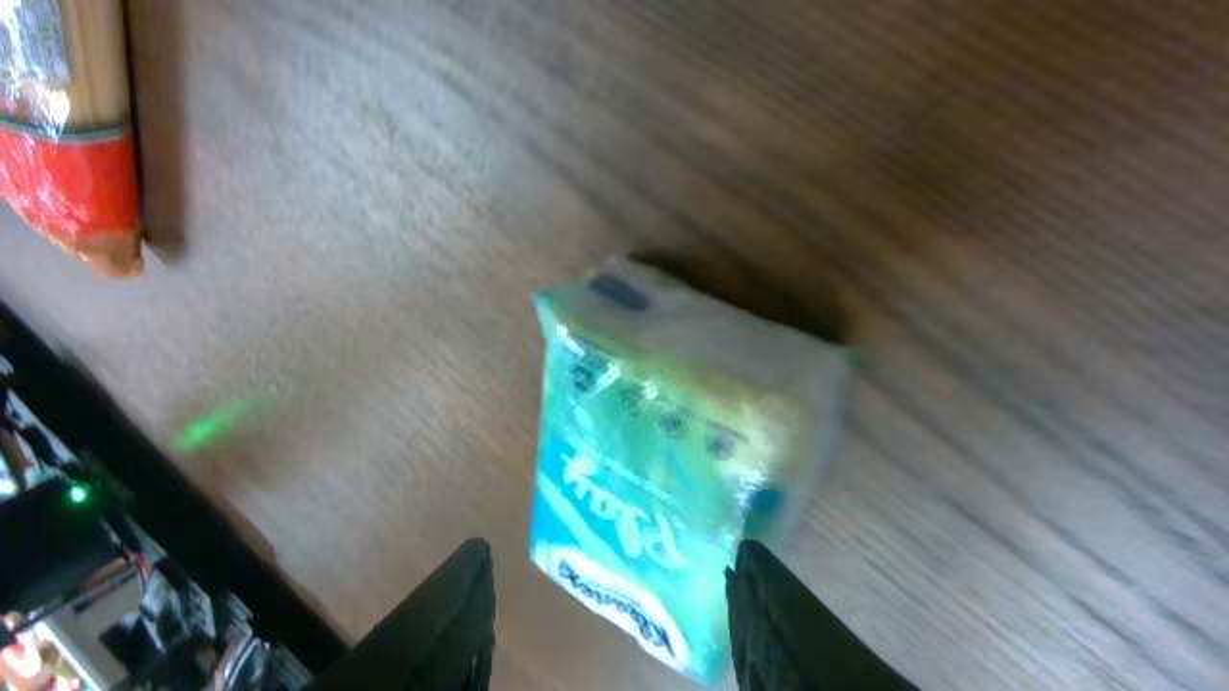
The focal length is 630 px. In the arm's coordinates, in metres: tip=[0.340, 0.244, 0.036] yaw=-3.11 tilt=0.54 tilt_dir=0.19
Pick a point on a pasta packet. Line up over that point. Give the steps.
Pasta packet: pixel (66, 123)
Going straight down, the gripper lands at: (636, 533)
Offset right in the picture ~ -0.201 m
Offset up in the picture ~ 0.043 m
Picture right, in the arm's axes = (cos(yaw), sin(yaw)) = (cos(-3.11), sin(-3.11)) = (-1.000, -0.032)
Picture up, in the arm's axes = (-sin(yaw), cos(yaw)) = (0.032, -1.000)
Move = offset right * picture right + offset up * picture up = -0.201 * (-1.000, -0.032) + 0.043 * (0.032, -1.000) = (0.202, -0.037) m
Goal = tip + move = (0.340, 0.244) + (0.202, -0.037) = (0.542, 0.207) m
Length of the move = sqrt(0.202**2 + (-0.037)**2) = 0.205 m
Lined up already (within 0.02 m)? 0.205 >= 0.02, so no
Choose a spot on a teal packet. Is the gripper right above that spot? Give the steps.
Teal packet: pixel (694, 392)
Going straight down, the gripper lands at: (636, 533)
Offset right in the picture ~ 0.006 m
Offset up in the picture ~ 0.027 m
Picture right, in the arm's axes = (cos(yaw), sin(yaw)) = (cos(-3.11), sin(-3.11)) = (-1.000, -0.032)
Picture up, in the arm's axes = (-sin(yaw), cos(yaw)) = (0.032, -1.000)
Move = offset right * picture right + offset up * picture up = 0.006 * (-1.000, -0.032) + 0.027 * (0.032, -1.000) = (-0.005, -0.027) m
Goal = tip + move = (0.340, 0.244) + (-0.005, -0.027) = (0.335, 0.217) m
Length of the move = sqrt((-0.005)**2 + (-0.027)**2) = 0.027 m
Lined up (within 0.02 m)? 0.027 >= 0.02, so no
